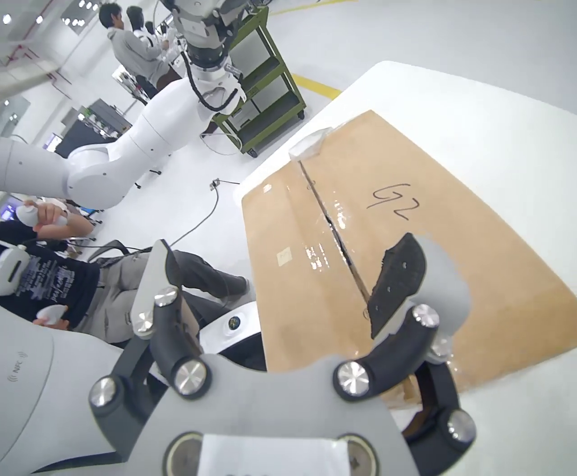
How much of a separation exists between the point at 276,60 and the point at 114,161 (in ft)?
4.99

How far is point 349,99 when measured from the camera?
1.918ft

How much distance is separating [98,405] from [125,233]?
10.192 feet

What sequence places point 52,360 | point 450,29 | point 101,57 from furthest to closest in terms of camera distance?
1. point 101,57
2. point 450,29
3. point 52,360

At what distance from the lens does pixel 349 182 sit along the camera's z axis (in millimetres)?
252

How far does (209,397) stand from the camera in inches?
2.19

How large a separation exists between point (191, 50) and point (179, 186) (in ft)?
7.69

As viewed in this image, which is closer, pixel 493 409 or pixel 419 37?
pixel 493 409

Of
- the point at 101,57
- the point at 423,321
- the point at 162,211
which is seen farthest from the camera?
the point at 101,57

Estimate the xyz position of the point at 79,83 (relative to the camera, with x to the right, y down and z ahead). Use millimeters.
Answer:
(-4147, -3156, 4255)

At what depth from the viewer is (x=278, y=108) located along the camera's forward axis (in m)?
1.68

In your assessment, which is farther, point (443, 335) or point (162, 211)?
point (162, 211)

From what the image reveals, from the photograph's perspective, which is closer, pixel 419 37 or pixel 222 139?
pixel 419 37

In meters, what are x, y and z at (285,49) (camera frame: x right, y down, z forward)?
(0.117, -2.440, 2.775)

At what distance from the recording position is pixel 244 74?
160.1 centimetres

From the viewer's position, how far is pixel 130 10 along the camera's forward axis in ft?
5.50

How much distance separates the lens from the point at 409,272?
0.250ft

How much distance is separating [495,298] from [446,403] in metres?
0.12

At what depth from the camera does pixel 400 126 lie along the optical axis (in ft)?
1.44

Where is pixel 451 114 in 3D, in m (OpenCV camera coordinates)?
(0.337, -0.226, 0.384)

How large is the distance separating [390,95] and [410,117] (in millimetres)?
108

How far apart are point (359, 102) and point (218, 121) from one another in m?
1.20

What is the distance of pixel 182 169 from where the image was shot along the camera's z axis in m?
2.61
